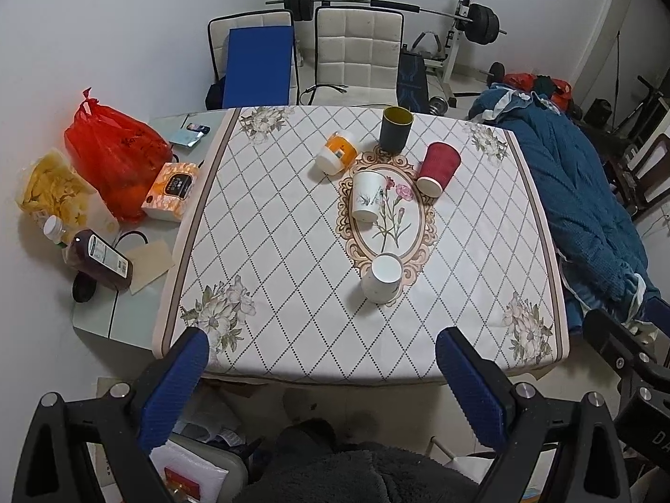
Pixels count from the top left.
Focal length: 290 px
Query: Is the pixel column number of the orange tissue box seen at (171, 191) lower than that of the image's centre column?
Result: yes
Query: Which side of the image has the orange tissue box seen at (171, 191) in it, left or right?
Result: left
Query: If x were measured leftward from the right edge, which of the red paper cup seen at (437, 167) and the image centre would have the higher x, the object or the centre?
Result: the centre
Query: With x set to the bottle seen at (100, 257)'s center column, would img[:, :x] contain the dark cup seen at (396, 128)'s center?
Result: no
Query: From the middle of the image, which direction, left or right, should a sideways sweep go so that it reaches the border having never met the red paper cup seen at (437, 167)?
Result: left
